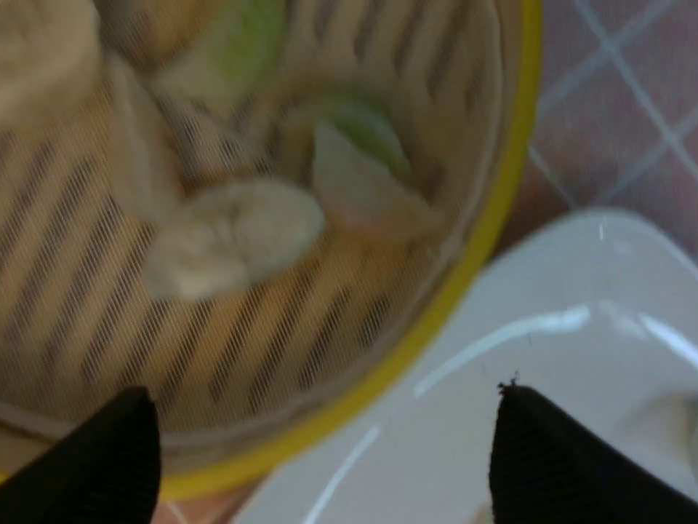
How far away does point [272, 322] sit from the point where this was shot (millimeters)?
220 mm
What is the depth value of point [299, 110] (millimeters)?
212 mm
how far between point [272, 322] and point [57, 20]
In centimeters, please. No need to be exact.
11 cm
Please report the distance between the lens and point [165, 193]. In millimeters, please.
210 mm
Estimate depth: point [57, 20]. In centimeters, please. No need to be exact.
19 cm
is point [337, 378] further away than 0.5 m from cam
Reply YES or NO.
NO
